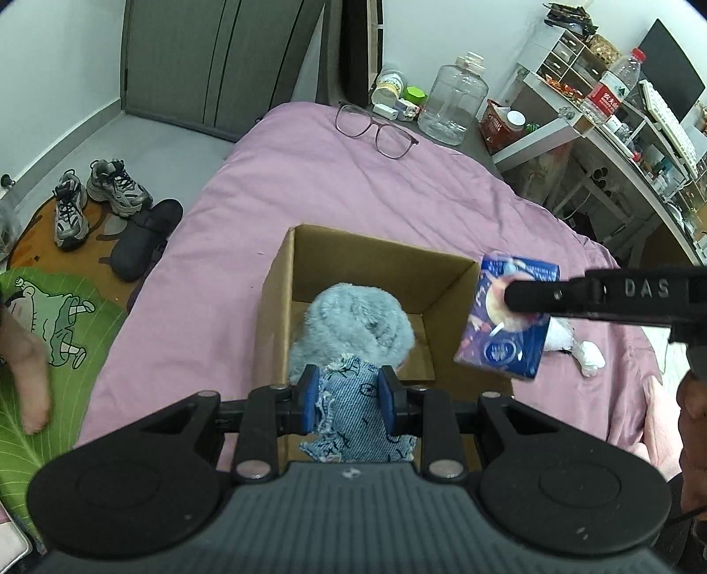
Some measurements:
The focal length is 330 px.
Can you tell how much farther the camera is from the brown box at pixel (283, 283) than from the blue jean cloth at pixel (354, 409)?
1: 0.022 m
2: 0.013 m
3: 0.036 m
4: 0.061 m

4: 0.061 m

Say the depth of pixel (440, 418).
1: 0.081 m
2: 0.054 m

1: 0.081 m

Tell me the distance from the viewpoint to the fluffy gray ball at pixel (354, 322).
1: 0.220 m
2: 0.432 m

1: 0.220 m

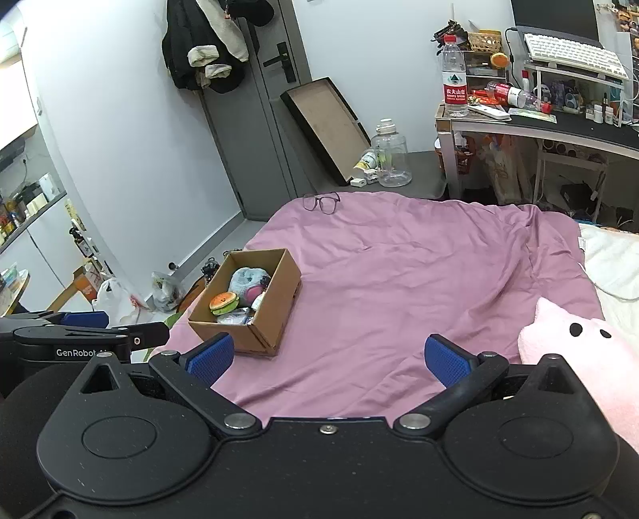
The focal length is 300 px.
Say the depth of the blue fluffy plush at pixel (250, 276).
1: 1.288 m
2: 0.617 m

2: 0.617 m

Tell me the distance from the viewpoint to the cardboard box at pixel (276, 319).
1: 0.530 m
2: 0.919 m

1: 0.530 m

